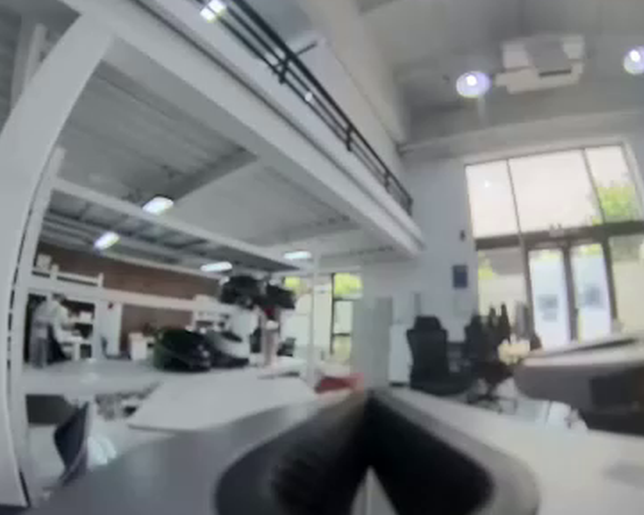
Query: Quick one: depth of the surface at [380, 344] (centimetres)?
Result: 465.5
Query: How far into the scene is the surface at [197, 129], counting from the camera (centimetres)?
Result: 213.4
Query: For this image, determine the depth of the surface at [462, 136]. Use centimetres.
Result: 462.9
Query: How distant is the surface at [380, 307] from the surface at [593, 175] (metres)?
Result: 5.004
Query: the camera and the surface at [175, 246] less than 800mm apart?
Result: no
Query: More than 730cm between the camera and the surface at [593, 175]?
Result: no
